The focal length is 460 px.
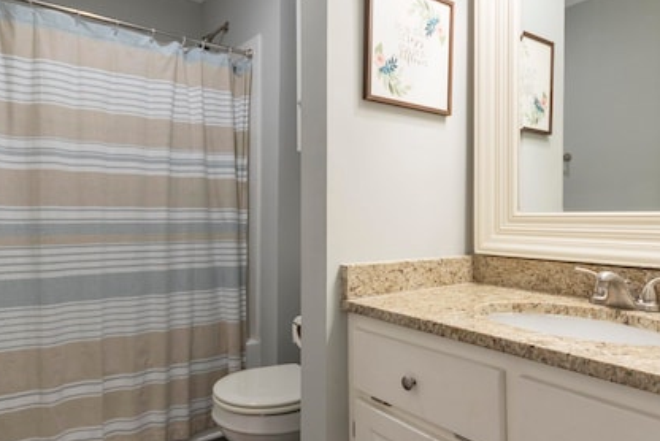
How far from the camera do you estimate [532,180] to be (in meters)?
1.44

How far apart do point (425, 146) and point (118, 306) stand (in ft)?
4.92

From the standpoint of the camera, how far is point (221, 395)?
1684 mm

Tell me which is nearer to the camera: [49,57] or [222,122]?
[49,57]

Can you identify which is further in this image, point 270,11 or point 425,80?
point 270,11

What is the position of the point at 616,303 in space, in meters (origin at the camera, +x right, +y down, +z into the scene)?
(0.67, 0.19, 1.14)

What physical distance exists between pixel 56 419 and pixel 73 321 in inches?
15.0

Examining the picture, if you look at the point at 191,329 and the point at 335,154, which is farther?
the point at 191,329

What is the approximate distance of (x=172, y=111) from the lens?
6.98 feet

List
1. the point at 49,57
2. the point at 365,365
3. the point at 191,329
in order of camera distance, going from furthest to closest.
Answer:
the point at 191,329, the point at 49,57, the point at 365,365

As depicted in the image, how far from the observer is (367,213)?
4.18ft

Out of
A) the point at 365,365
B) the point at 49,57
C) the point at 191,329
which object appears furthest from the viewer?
the point at 191,329

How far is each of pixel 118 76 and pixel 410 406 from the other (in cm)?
178

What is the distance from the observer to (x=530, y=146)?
1.44 meters

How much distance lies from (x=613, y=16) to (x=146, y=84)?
1.80 meters

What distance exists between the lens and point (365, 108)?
1.26 m

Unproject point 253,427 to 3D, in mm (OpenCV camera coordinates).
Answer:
(-259, 678, 1599)

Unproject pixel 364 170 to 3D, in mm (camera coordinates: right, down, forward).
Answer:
(91, -140, 1260)

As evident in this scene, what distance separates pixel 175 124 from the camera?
2144 mm

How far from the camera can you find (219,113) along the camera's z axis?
7.47 ft

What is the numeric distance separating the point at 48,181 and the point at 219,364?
117 cm

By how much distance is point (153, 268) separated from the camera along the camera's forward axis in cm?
211

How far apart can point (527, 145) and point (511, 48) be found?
1.01ft
